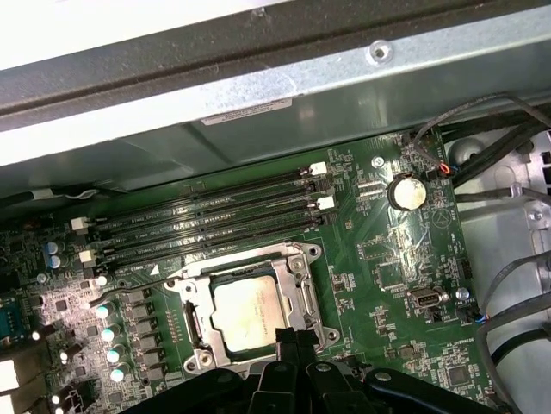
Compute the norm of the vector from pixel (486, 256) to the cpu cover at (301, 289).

130 millimeters

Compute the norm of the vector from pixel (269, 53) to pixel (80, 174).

133 millimeters

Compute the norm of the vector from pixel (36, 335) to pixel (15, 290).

35 millimeters

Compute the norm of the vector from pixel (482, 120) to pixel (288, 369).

213 millimeters

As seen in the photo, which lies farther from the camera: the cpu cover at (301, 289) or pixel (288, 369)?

The cpu cover at (301, 289)

